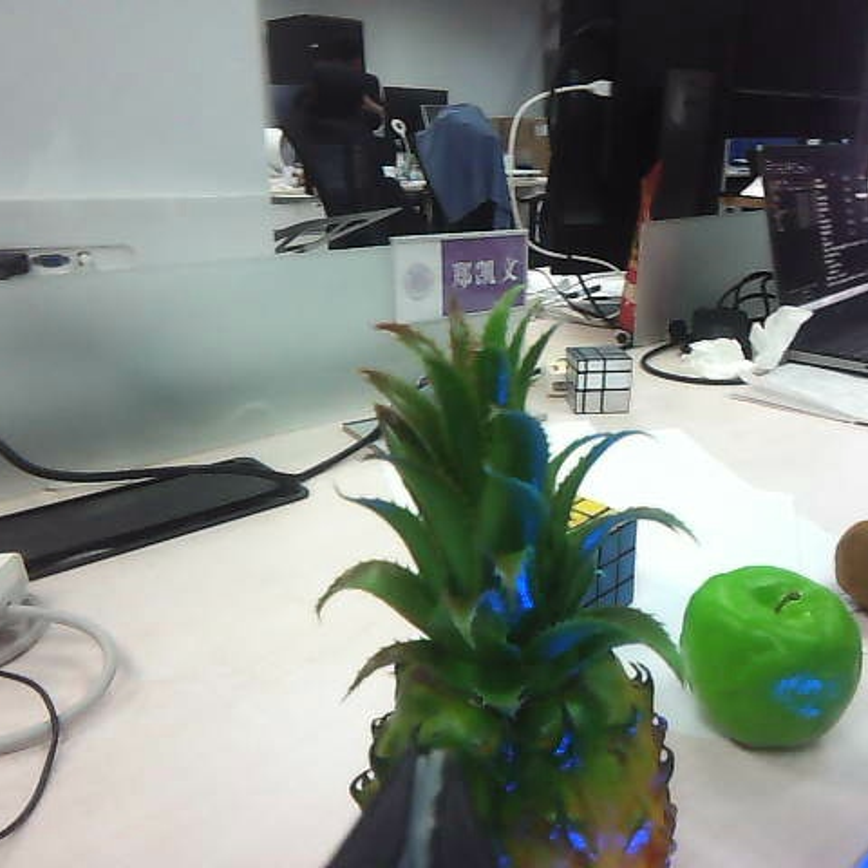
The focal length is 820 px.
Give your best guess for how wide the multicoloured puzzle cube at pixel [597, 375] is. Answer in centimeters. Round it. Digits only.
7

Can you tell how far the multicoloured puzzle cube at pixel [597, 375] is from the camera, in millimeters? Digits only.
823

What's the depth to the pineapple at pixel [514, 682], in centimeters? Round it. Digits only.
20

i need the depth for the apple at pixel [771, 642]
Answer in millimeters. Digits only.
355

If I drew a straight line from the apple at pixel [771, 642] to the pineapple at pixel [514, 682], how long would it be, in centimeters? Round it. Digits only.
19

